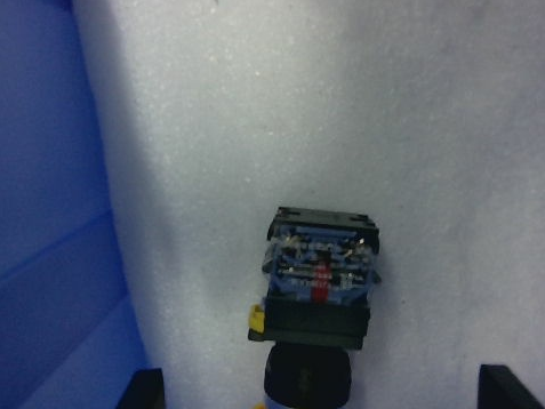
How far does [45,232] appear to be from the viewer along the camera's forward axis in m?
0.152

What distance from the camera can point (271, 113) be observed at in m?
0.186

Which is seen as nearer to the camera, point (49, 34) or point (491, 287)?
point (49, 34)

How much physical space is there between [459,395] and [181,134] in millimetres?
144

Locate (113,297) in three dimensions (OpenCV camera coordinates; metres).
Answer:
(-0.057, 0.033, 0.191)

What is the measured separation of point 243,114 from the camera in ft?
0.612

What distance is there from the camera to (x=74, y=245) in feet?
0.550

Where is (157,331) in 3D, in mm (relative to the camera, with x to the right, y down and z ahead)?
(-44, 48, 202)

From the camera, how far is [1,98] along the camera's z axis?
0.455 ft

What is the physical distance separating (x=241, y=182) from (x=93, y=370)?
0.261 ft

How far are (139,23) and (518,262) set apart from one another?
0.159 metres

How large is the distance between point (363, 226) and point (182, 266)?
71 millimetres

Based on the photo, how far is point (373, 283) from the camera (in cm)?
16.9

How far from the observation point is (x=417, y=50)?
0.592 feet

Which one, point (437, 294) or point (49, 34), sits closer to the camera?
point (49, 34)

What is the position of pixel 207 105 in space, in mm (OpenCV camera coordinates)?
(-23, -35, 186)

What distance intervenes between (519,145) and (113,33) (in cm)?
14.7

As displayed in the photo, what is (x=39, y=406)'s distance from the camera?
5.54 inches

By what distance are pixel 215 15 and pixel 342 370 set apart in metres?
0.128

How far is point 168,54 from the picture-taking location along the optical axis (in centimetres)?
18.4
